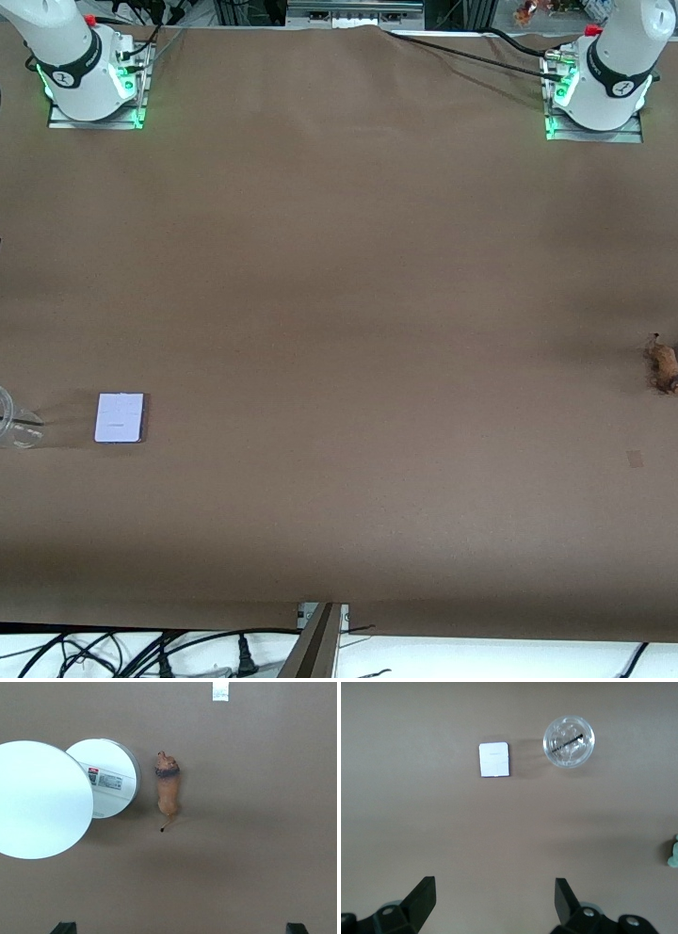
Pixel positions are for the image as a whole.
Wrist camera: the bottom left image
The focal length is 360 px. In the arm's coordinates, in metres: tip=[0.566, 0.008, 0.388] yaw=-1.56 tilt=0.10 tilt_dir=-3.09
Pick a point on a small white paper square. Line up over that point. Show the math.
Small white paper square: at (221, 690)
Spot straight below the gripper: (196, 788)
Gap right in the picture ≈ 0.041 m
Gap up in the picture ≈ 0.147 m
Picture right, in the arm's axes = (cos(yaw), sin(yaw)) = (cos(-1.56), sin(-1.56)) = (0.011, -1.000)
Picture up, in the arm's axes = (-sin(yaw), cos(yaw)) = (1.000, 0.011)
Move = gap right × picture right + gap up × picture up = 0.041 × (0.011, -1.000) + 0.147 × (1.000, 0.011) = (0.147, -0.039) m
Goal = tip + move = (0.566, 0.008) + (0.147, -0.039) = (0.713, -0.031) m
Length of the move = √(0.147² + (-0.039)²) = 0.152 m
Already lined up (within 0.02 m)? 0.152 ≥ 0.02, so no
